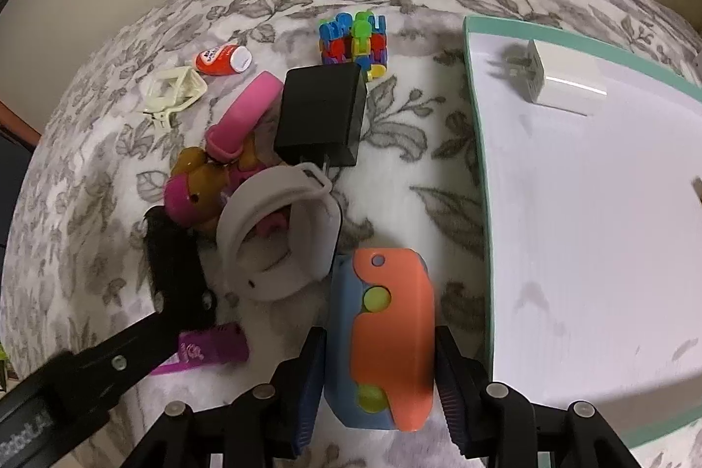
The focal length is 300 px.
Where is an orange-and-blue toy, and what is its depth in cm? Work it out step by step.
Pixel: (380, 338)
Opposite edges: (328, 336), (434, 341)
Apparent size = sqrt((434 - 328)**2 + (341 - 336)**2) = 106 px
Actual size ~ 3.9 cm
Depth = focal length * actual size / apparent size = 300 * 3.9 / 106 = 11.0 cm
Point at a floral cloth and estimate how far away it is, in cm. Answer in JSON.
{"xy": [402, 117], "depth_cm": 15.2}
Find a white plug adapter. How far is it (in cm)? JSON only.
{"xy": [567, 85], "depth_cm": 11.7}
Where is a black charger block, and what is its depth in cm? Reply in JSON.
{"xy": [324, 117], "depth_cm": 12.9}
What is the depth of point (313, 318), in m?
0.135
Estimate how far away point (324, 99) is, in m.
0.130
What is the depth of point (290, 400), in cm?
7.6
